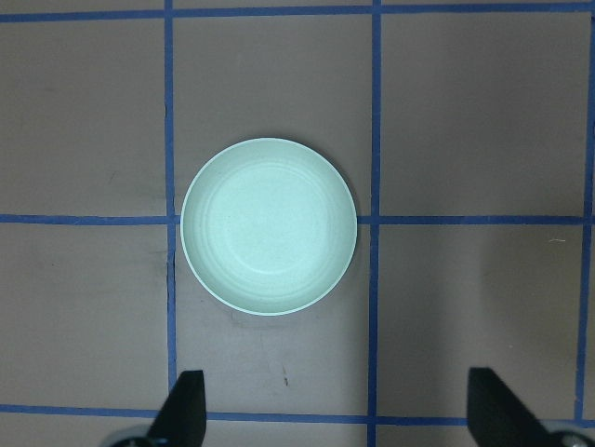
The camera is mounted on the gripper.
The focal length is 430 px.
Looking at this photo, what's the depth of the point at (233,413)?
I'd estimate 52.5 centimetres.
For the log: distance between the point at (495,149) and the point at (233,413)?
Looks like 44.2 centimetres.
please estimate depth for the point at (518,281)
Estimated at 50.0 centimetres.
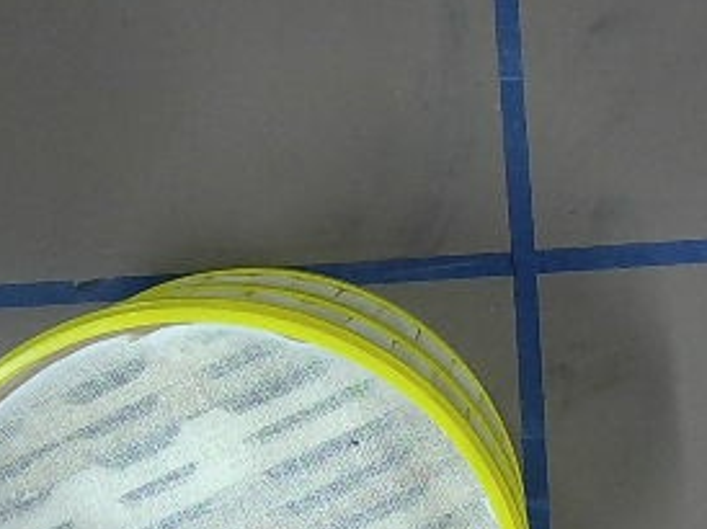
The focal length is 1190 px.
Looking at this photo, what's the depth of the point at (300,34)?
I'd estimate 50.4 centimetres.
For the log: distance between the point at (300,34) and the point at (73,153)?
Looks like 10.8 centimetres.
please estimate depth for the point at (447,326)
Estimated at 50.6 centimetres.
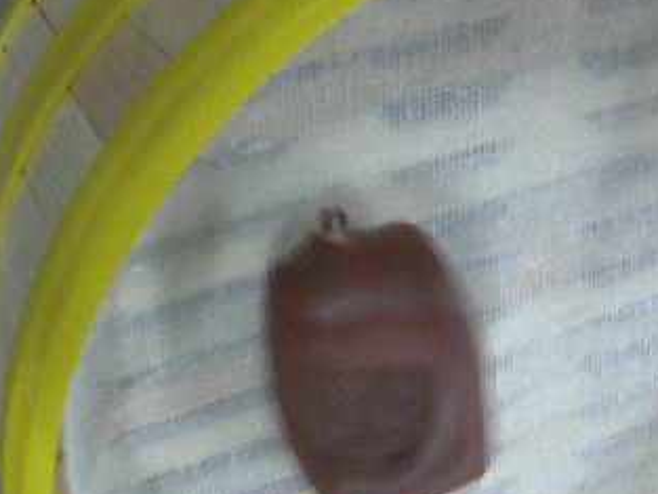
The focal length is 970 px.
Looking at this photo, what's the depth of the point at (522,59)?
I'd estimate 22.5 centimetres.
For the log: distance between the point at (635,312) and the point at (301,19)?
Looks like 14.6 centimetres.
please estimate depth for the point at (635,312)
Estimated at 27.0 centimetres.
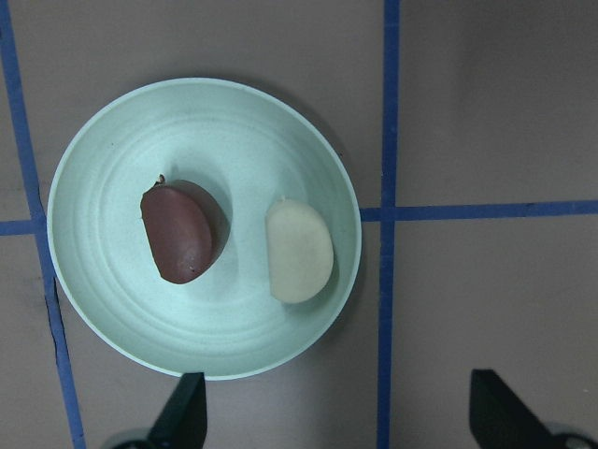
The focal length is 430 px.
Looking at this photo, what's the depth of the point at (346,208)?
I'd estimate 27.8 centimetres.
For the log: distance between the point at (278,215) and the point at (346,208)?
Looks like 4.4 centimetres.
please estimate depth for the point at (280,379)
Estimated at 33.0 centimetres.
